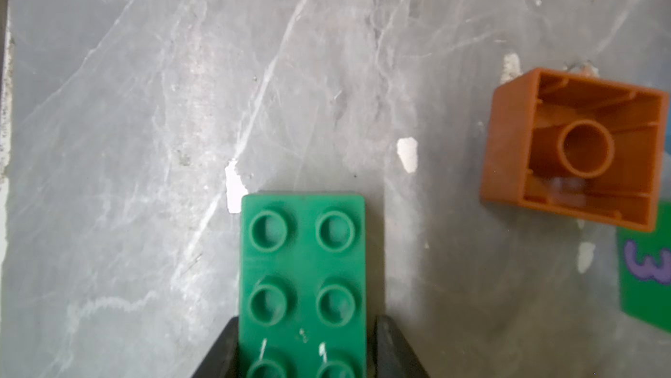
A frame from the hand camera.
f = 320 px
Q1. The gripper needs to line up with the orange brick at pixel (x=576, y=150); what side-to-side move does that take (centimetres)? Format: JSON Positive means right.
A1. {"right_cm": 7.2}

Q2. In the wrist cam, what up/down offset separates the end effector's pointing axis from the orange brick at pixel (x=576, y=150) (centimetres)? Format: JSON Positive means up.
A2. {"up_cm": 4.9}

Q3. Report fingertip-to-long green brick at pixel (x=301, y=310) range. In centimetres, please. Format: JSON
A3. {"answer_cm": 2.1}

